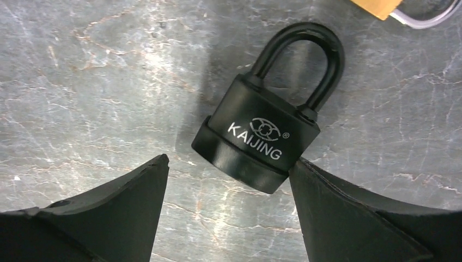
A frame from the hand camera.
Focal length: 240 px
<question>Give me the side offset to the black KAIJING padlock at column 255, row 136, measured from the fingertips. [inches] Just the number. Positive means right.</question>
<answer>0.6</answer>
